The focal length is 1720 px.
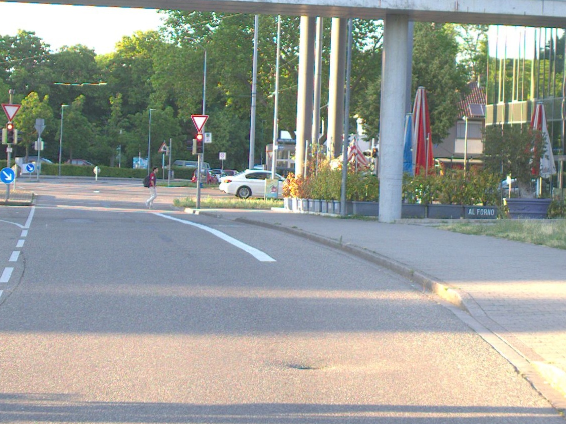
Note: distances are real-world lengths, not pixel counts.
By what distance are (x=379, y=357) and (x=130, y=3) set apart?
33.6 meters

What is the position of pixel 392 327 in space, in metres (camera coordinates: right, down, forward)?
(1.02, 1.07, 16.00)

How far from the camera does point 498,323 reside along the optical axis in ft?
54.5

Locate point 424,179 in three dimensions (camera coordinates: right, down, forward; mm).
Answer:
(4189, -960, 51037)

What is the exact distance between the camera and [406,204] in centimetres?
4584

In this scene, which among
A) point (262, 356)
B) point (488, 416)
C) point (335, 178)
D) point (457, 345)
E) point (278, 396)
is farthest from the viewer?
point (335, 178)

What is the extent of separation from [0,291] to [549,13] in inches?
1084

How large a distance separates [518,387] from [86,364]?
3215mm

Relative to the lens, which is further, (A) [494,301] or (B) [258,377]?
(A) [494,301]

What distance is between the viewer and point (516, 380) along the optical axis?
1208 cm

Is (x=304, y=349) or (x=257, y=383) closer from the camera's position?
(x=257, y=383)

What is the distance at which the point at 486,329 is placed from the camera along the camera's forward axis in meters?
16.0

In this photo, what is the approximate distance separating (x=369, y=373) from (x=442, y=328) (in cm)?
350

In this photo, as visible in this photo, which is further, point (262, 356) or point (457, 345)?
point (457, 345)

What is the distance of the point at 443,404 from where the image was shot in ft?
35.8

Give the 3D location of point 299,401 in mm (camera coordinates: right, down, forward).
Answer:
(104, 1212, 11071)

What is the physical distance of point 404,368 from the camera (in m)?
12.9

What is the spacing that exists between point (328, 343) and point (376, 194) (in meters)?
36.4

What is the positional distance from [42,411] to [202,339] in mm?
4331

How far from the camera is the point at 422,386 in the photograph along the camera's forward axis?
1183 cm

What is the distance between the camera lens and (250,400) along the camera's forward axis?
36.0 feet

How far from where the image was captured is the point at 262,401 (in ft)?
36.0

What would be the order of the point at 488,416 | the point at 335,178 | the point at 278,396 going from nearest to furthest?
1. the point at 488,416
2. the point at 278,396
3. the point at 335,178
